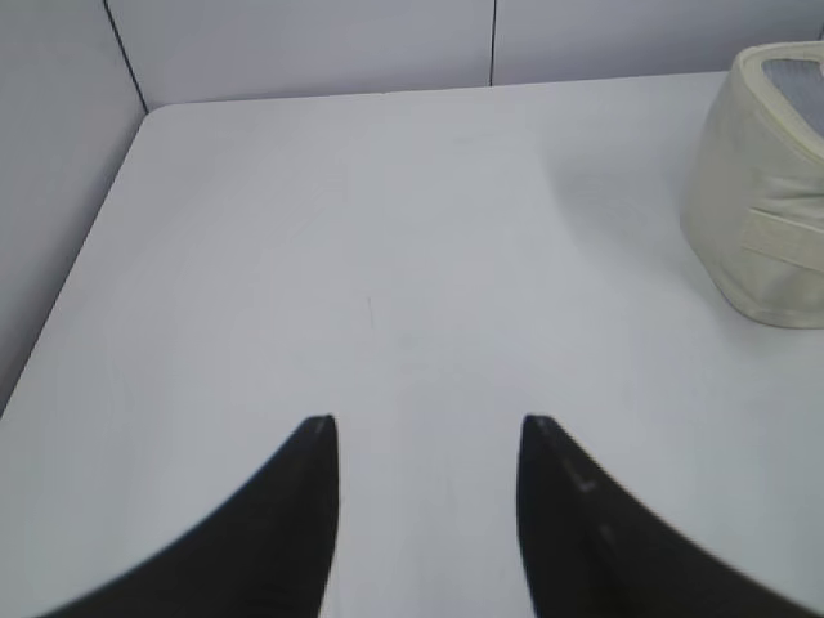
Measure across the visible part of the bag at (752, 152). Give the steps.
True span ≈ 18.5 cm
Opposite edges: (752, 46), (752, 319)
Apparent span = 319 - 46 = 273 px
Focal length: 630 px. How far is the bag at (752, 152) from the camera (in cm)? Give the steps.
Distance from the camera = focal length · true span / apparent span = 630 · 18.5 / 273 = 42.7 cm
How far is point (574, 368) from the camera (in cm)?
42.0
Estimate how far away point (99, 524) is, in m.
0.359
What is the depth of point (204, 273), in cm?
49.6
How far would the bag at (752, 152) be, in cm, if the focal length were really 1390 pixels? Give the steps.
Distance from the camera = focal length · true span / apparent span = 1390 · 18.5 / 273 = 94.2 cm
